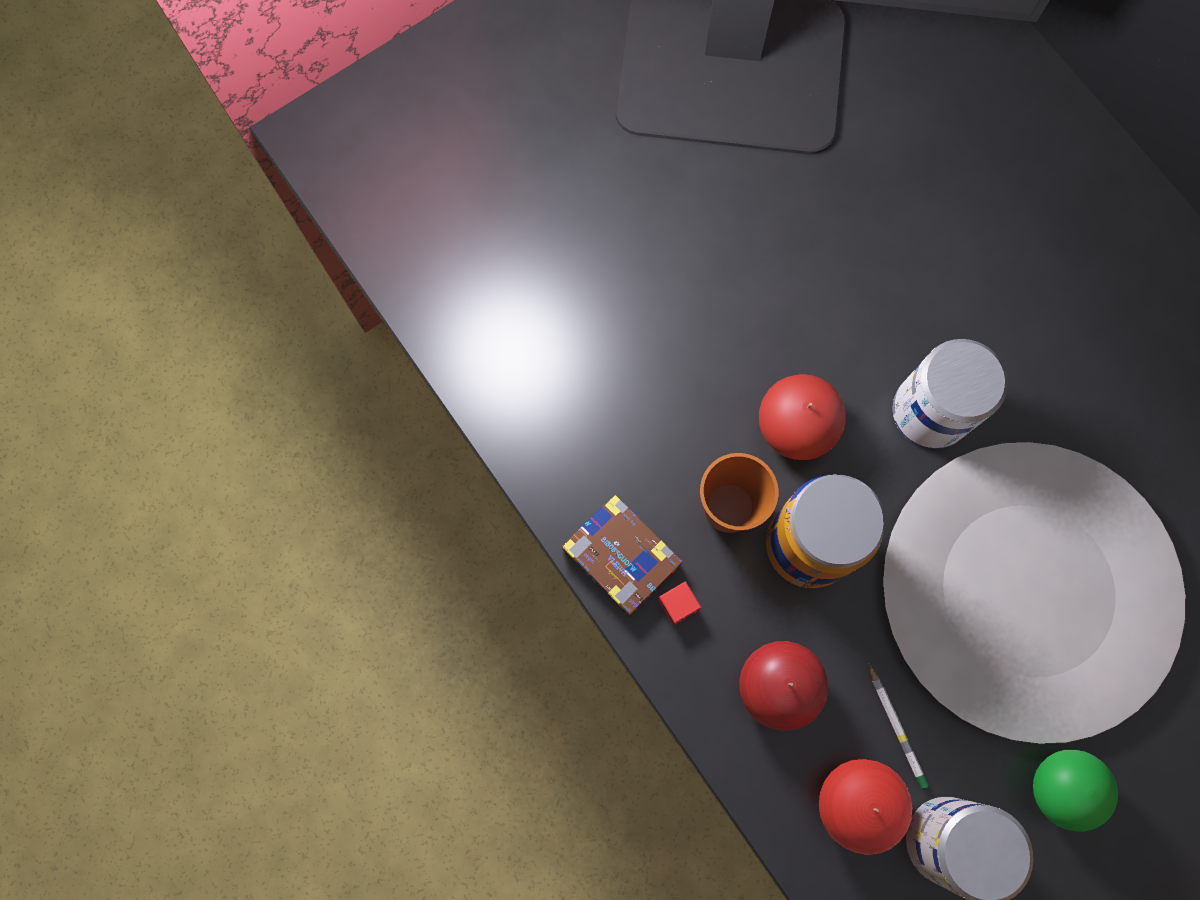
the can near (950,393) camera range: 100.2 cm
the pencil near (899,730) distance from lens: 104.2 cm
farther item, pixel (1110,807) vs pixel (356,17): pixel (356,17)
depth reading for the plate near (1034,592): 107.1 cm
